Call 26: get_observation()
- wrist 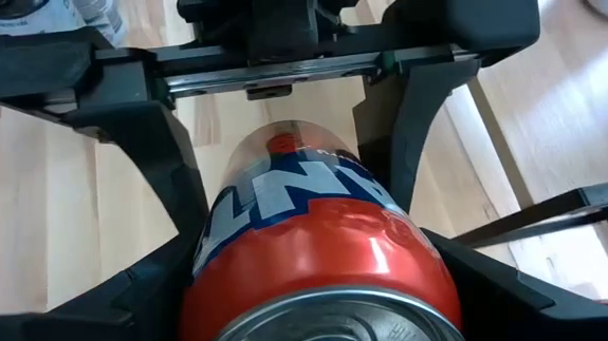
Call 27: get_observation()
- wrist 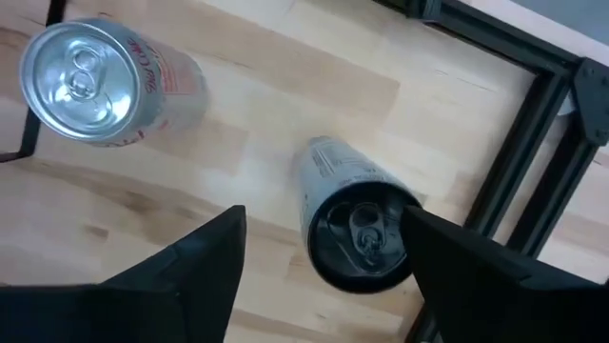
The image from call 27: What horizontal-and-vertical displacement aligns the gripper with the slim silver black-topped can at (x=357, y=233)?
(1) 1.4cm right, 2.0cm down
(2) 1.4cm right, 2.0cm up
(1)
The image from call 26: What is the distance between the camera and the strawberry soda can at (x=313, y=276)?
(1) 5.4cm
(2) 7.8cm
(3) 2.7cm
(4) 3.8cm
(1)
